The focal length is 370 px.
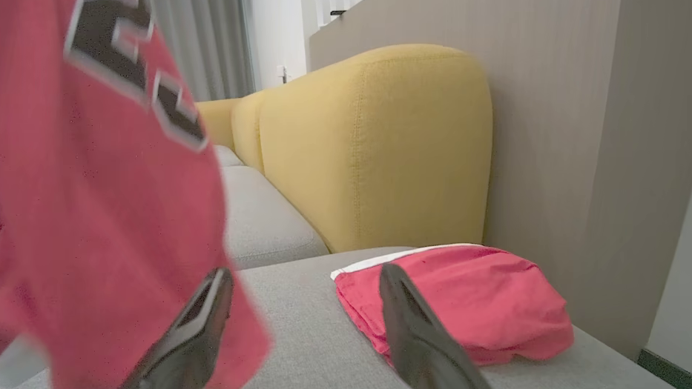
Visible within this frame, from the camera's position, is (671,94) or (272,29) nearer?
(671,94)

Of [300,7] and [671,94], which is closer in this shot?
[671,94]

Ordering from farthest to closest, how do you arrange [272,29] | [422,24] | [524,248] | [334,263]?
[272,29]
[422,24]
[524,248]
[334,263]

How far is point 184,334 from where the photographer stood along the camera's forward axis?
0.074 m

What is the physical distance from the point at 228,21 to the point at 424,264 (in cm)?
369.0

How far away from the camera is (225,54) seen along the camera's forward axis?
11.533ft

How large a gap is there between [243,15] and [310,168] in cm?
318.8

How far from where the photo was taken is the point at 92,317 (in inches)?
4.64

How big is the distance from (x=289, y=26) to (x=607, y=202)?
6.206 ft

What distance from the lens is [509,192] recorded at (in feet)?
2.497

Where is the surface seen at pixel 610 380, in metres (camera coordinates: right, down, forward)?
(0.212, 0.149, 0.295)

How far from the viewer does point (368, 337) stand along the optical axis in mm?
323

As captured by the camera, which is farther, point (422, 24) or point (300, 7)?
point (300, 7)

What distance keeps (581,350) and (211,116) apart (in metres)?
2.732

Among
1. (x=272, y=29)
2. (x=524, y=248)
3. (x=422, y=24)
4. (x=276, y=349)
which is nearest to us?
(x=276, y=349)

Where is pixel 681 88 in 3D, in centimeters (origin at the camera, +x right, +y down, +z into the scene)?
(51.6, -16.1, 63.2)

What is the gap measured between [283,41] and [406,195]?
1.846 metres

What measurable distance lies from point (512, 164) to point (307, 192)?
0.443 meters

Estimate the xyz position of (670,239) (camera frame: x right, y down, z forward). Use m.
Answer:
(0.589, 0.084, 0.713)

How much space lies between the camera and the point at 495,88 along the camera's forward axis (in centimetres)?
77.7

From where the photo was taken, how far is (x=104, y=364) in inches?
4.79

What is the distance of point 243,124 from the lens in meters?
2.057

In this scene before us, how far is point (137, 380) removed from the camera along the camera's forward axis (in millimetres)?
61
